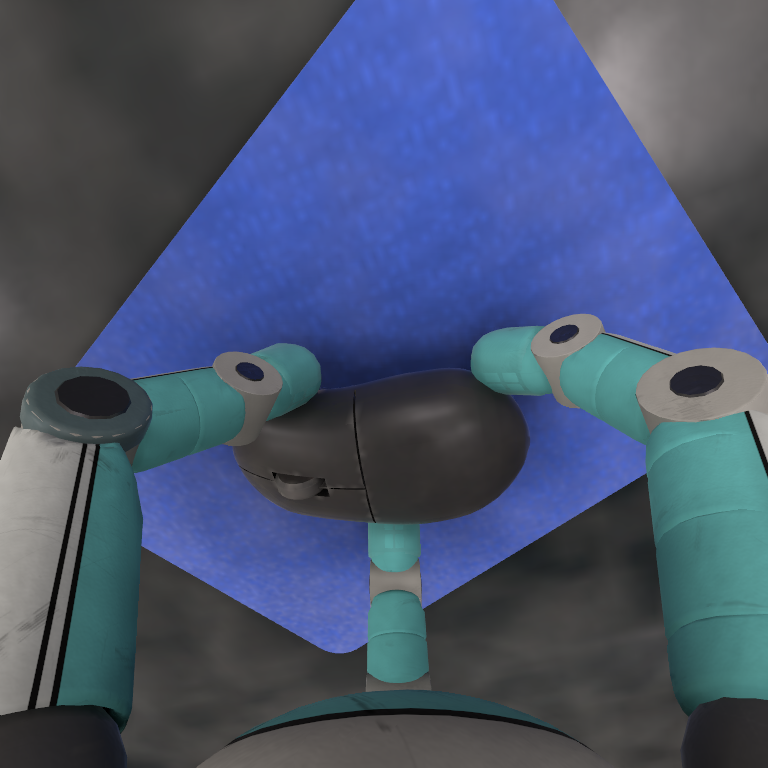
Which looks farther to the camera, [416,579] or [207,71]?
[416,579]

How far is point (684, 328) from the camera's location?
162 millimetres

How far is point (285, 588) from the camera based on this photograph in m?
0.229

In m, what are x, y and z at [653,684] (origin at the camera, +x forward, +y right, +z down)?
(0.278, 0.169, 0.189)

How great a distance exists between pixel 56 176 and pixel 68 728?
156 millimetres

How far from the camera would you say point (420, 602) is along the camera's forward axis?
0.169m

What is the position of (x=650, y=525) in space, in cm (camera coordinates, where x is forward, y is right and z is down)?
(21.4, 12.9, 6.8)

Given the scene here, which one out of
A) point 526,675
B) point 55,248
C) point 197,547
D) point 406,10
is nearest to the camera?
point 406,10

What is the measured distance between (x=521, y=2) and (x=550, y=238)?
2.50 inches

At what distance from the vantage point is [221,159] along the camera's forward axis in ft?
0.458

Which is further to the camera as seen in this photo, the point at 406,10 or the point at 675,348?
the point at 675,348

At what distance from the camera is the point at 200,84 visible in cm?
13.0

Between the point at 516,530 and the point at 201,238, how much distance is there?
0.182 meters

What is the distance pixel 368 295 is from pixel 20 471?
0.109m

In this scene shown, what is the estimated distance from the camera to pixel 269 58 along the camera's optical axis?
127 mm

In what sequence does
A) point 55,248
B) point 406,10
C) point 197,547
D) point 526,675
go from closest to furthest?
point 406,10
point 55,248
point 197,547
point 526,675

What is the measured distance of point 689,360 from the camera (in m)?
0.092

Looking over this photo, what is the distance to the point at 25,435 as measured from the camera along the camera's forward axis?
0.079 meters

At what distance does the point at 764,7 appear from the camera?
12.2 cm

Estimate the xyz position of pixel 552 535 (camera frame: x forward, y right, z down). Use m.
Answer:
(0.217, 0.083, 0.074)

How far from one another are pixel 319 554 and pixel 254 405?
0.409ft

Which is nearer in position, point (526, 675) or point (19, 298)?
point (19, 298)
